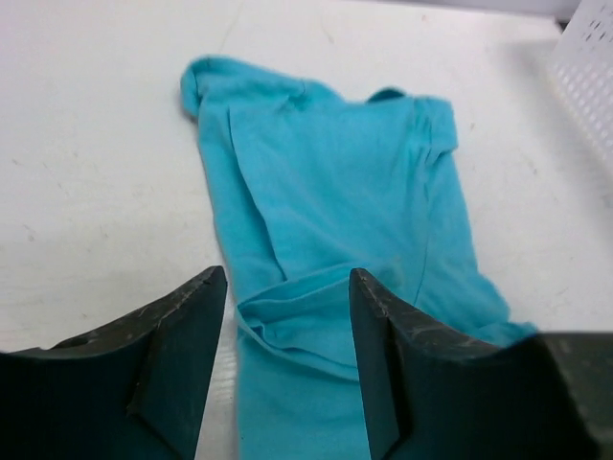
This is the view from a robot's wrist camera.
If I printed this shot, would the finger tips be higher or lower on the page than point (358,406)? The finger tips are higher in the shot.
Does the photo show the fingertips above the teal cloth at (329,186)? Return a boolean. False.
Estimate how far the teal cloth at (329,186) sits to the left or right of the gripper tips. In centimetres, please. 2.7 centimetres right, roughly.
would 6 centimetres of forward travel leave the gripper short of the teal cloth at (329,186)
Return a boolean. True
